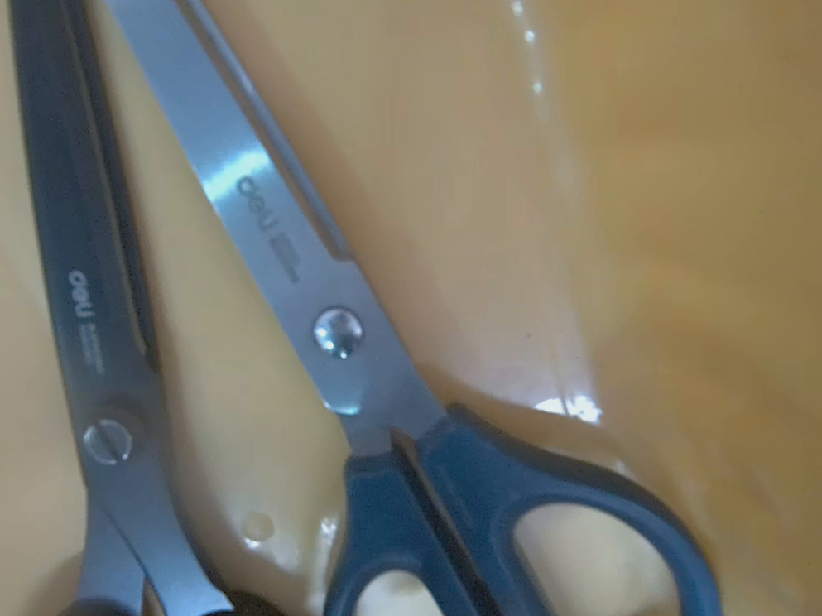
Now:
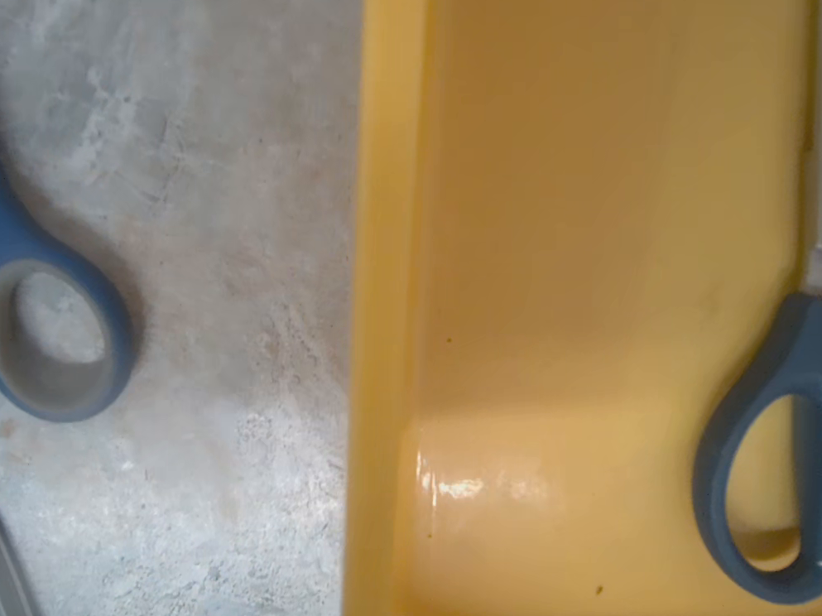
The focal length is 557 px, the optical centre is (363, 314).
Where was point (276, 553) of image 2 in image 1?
out of view
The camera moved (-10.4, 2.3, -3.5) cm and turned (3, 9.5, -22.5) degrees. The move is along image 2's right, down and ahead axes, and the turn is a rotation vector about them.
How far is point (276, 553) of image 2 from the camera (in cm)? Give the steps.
Same point in image 1: out of view, so can't triangulate
Estimated depth ≈ 14.4 cm
